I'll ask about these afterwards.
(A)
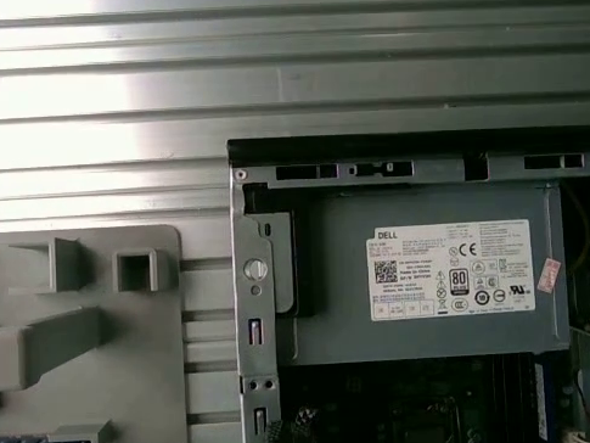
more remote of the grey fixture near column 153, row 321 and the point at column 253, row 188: the grey fixture near column 153, row 321
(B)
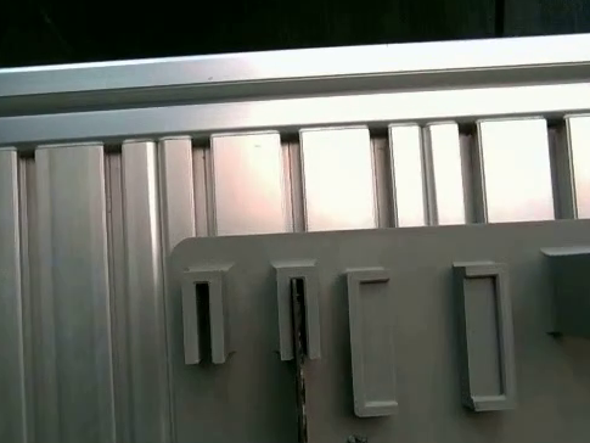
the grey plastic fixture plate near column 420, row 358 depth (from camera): 204mm
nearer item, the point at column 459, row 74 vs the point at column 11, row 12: the point at column 459, row 74
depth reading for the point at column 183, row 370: 199mm
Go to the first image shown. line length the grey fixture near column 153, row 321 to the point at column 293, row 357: 179mm
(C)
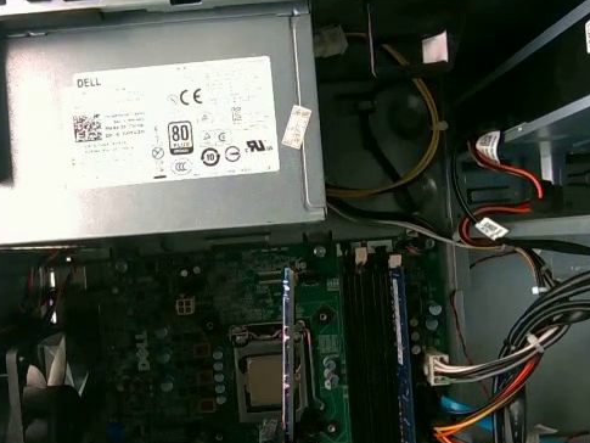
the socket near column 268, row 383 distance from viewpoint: 307mm
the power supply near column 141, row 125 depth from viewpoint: 176mm
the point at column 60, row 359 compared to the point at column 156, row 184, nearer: the point at column 156, row 184
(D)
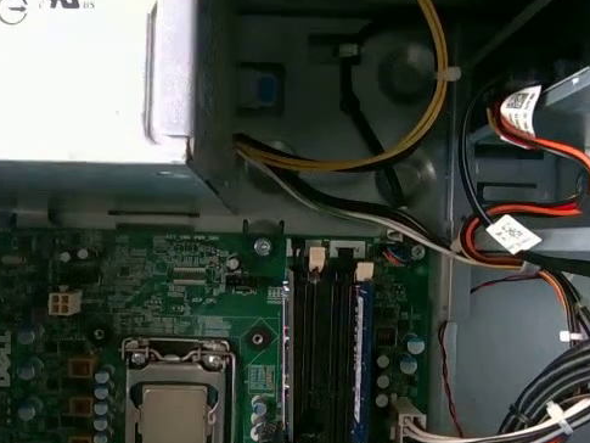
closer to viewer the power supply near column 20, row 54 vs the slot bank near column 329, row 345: the power supply
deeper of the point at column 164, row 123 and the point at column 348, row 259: the point at column 348, row 259
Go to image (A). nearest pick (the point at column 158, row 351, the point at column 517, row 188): the point at column 517, row 188
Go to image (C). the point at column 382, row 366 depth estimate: 310mm
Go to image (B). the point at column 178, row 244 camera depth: 203mm
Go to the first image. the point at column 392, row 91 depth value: 398mm
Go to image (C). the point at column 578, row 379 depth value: 348mm
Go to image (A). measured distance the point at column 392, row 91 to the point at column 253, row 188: 227mm
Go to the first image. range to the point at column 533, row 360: 356mm
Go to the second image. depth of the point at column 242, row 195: 213mm
